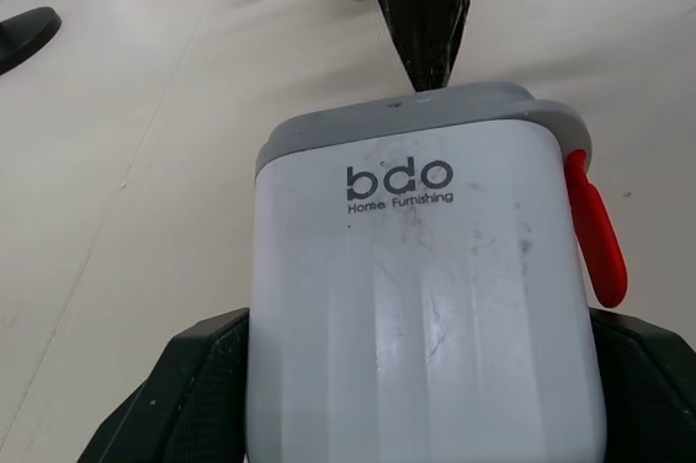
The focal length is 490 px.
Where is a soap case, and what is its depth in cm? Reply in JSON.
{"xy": [425, 333], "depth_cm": 7.6}
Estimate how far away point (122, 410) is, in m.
0.06
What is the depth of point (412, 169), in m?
0.09
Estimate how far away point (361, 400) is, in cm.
7.4
